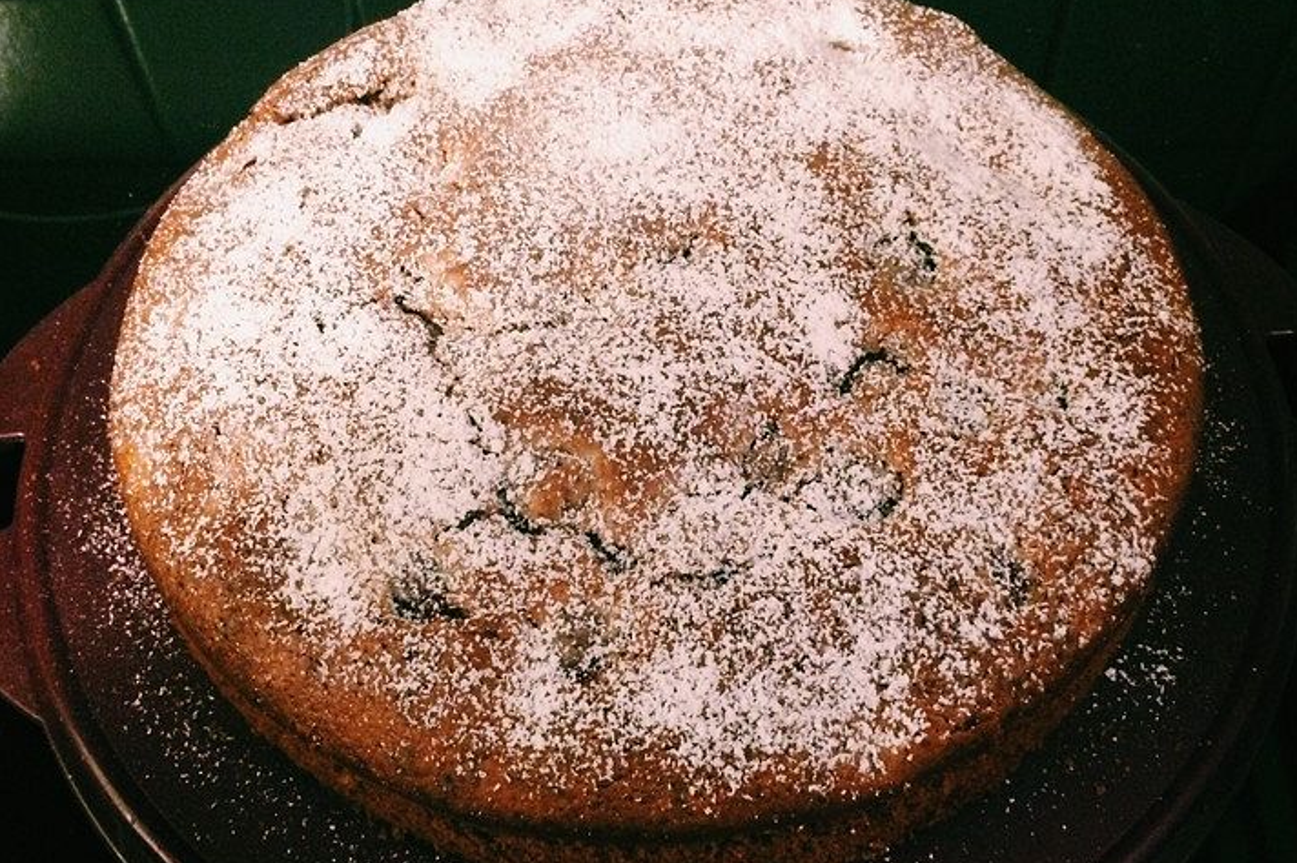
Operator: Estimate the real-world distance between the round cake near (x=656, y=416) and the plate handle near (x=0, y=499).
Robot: About 193 mm, straight-line.
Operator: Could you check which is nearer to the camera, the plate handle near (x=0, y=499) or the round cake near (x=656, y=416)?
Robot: Pretty sure it's the round cake.
